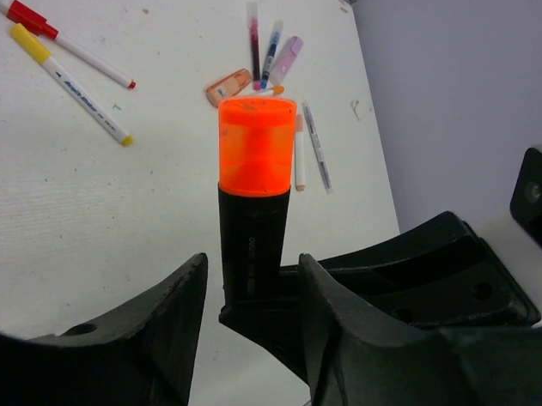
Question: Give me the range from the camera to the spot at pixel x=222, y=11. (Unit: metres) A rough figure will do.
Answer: About 0.45 m from the camera.

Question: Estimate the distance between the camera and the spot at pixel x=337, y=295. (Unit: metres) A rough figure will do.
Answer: It's about 0.10 m away.

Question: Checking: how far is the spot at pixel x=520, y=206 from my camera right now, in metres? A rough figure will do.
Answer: It's 0.15 m away.

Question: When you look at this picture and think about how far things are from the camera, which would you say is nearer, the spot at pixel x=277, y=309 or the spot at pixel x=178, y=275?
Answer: The spot at pixel x=178, y=275 is closer.

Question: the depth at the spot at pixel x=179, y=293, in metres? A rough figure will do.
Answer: Looks like 0.10 m.

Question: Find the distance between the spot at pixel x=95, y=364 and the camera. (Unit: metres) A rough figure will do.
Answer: It's about 0.05 m away.

